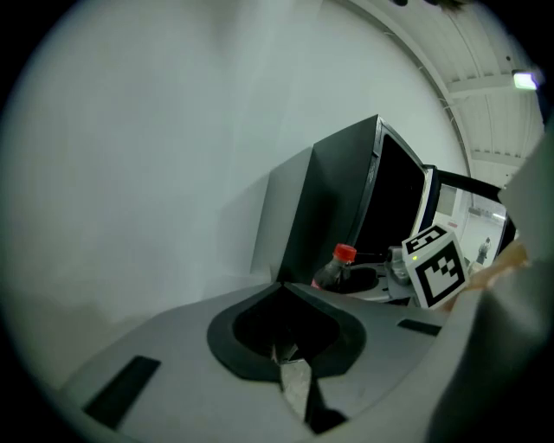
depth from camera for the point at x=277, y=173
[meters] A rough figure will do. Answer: around 0.56 meters
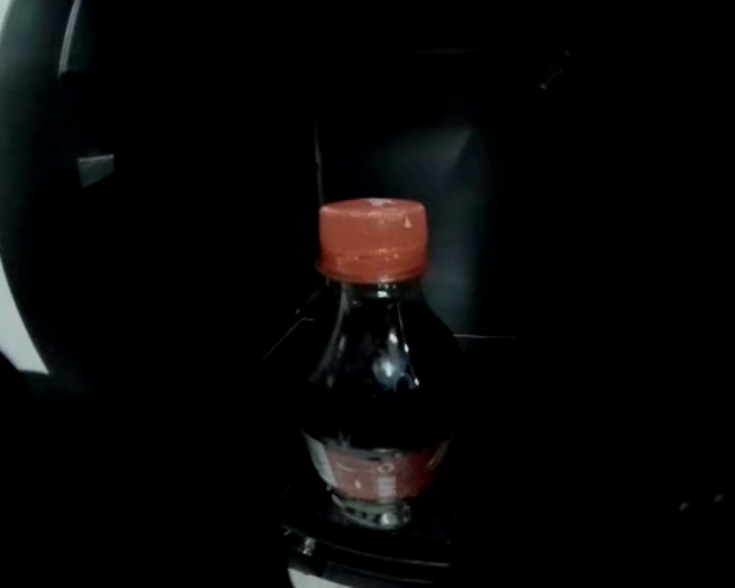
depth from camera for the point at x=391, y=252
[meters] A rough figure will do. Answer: around 0.08 meters
